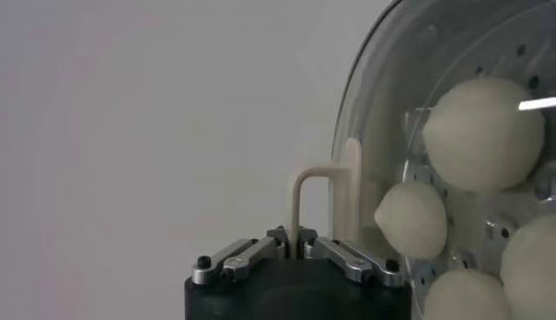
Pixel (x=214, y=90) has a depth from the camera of 0.499 m.
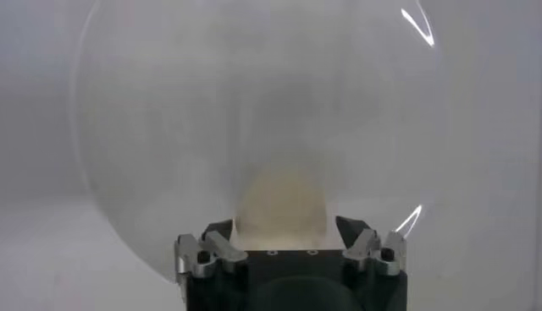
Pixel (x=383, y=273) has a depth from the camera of 0.149 m.
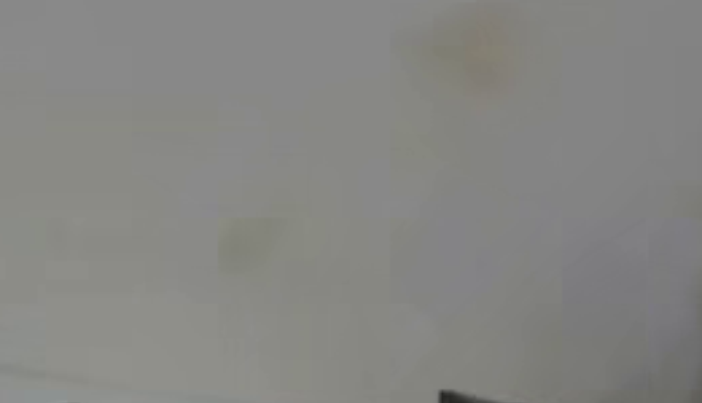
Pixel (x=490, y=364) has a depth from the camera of 0.766 m.
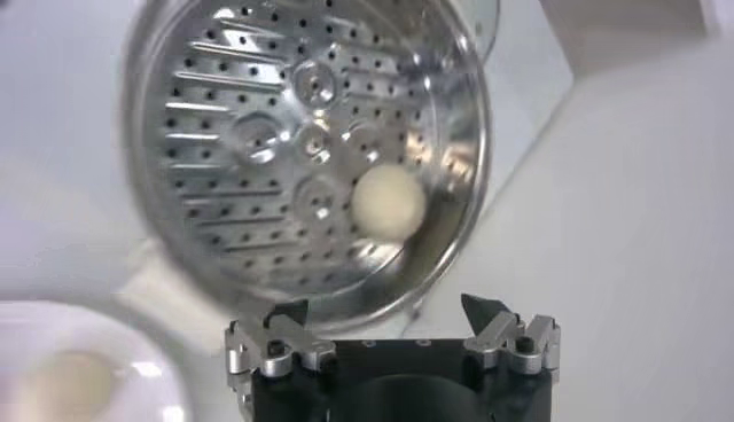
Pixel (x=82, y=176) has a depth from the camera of 0.379 m.
